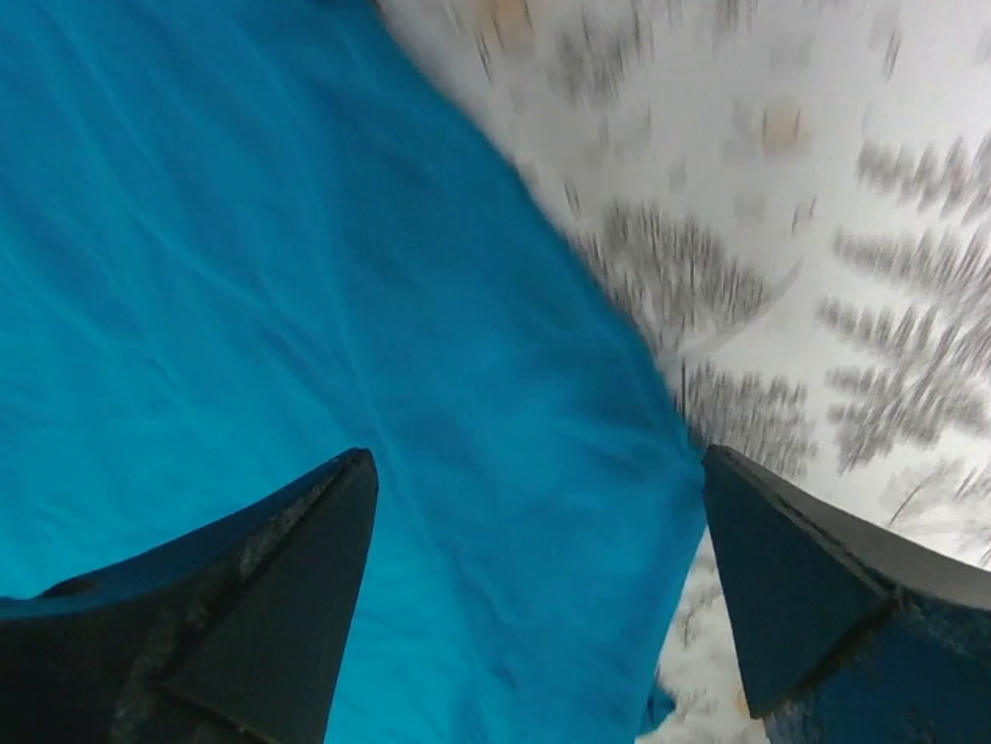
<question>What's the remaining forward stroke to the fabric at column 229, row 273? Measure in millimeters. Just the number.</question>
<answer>64</answer>
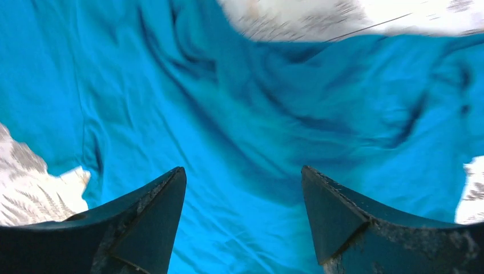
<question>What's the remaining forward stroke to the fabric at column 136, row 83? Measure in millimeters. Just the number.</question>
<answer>115</answer>
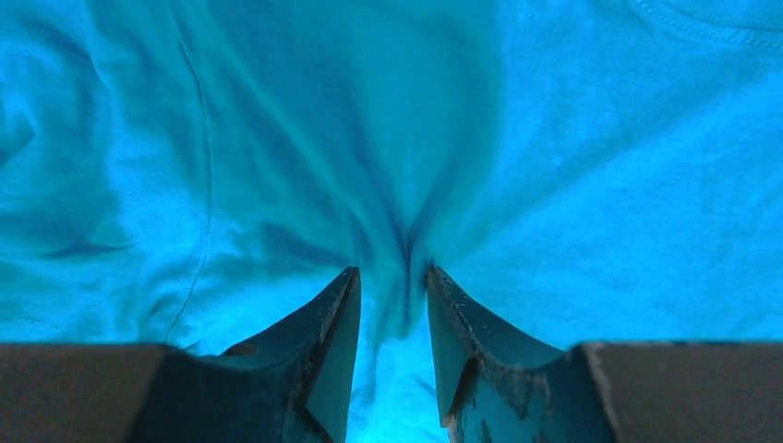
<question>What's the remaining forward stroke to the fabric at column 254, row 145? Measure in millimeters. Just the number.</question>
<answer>21</answer>
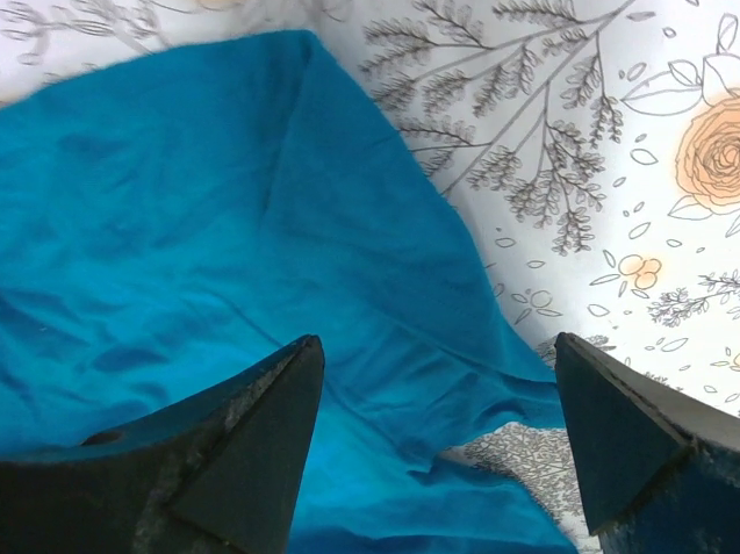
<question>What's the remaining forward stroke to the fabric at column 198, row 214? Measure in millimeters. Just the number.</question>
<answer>53</answer>
